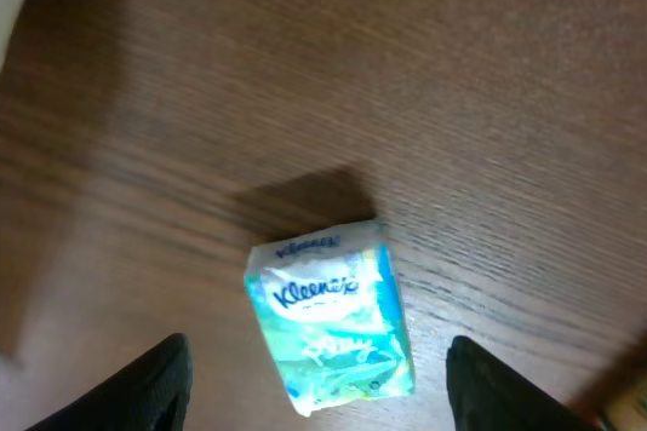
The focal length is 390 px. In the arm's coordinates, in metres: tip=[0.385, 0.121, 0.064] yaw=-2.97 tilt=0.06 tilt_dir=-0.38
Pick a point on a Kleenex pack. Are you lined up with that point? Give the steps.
Kleenex pack: pixel (319, 275)
Spot straight below the gripper: (323, 274)
Error right in the image ≈ -0.002 m
Error up in the image ≈ -0.001 m
Image right, in the arm's axes = (cos(yaw), sin(yaw)) = (cos(-2.97), sin(-2.97)) = (-0.985, -0.171)
Image up, in the arm's axes = (-sin(yaw), cos(yaw)) = (0.171, -0.985)
Move = error right × image right + error up × image up = -0.002 × (-0.985, -0.171) + (-0.001) × (0.171, -0.985) = (0.002, 0.001) m
Target = tip + move = (0.385, 0.121) + (0.002, 0.001) = (0.387, 0.122) m
Length of the move = √(0.002² + 0.001²) = 0.002 m
Lined up (within 0.02 m)? 0.002 < 0.02, so yes
